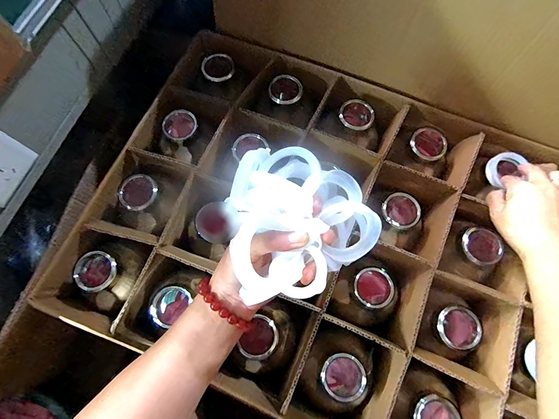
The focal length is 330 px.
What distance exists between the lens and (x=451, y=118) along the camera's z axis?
500 mm

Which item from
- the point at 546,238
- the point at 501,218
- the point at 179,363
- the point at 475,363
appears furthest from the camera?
the point at 475,363

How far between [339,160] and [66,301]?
0.438 meters

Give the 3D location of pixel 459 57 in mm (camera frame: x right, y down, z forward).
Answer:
(229, -193, 424)

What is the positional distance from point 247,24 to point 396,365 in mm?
509

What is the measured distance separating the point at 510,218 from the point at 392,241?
14.5 cm

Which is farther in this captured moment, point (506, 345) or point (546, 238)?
point (506, 345)

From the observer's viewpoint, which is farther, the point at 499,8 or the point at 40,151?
the point at 40,151

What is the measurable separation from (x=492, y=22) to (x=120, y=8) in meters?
0.499

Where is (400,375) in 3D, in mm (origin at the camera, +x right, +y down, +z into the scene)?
(140, 192, 383)

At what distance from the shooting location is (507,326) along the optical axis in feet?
1.366

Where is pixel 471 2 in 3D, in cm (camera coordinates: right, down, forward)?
(21.2, -22.9, 37.0)

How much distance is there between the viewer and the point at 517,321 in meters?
0.406

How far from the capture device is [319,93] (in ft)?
1.591

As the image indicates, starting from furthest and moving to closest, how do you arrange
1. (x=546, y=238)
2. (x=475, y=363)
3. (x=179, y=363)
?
(x=475, y=363)
(x=546, y=238)
(x=179, y=363)

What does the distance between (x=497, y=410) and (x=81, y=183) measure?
660mm

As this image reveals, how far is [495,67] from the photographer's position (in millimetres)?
416

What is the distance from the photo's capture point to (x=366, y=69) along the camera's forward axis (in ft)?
1.566

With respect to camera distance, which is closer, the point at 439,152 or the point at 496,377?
the point at 496,377

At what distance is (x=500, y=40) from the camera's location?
391mm

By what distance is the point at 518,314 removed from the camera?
408mm

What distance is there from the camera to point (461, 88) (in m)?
0.456

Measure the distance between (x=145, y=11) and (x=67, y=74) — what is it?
0.171m
